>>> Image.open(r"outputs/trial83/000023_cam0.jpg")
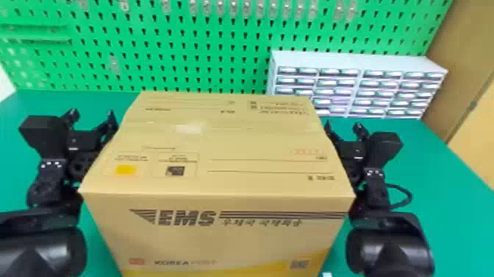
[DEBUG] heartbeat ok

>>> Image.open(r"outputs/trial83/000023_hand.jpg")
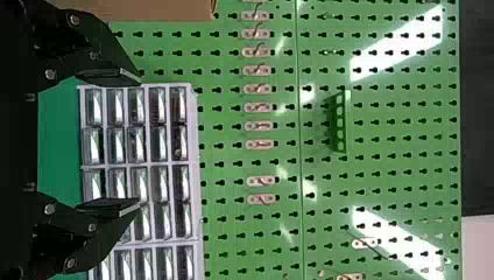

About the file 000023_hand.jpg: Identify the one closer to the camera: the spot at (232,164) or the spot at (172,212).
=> spot at (172,212)
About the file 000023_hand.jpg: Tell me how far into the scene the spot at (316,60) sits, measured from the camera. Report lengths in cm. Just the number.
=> 76.5
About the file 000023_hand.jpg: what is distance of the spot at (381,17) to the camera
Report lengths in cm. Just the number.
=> 78.1
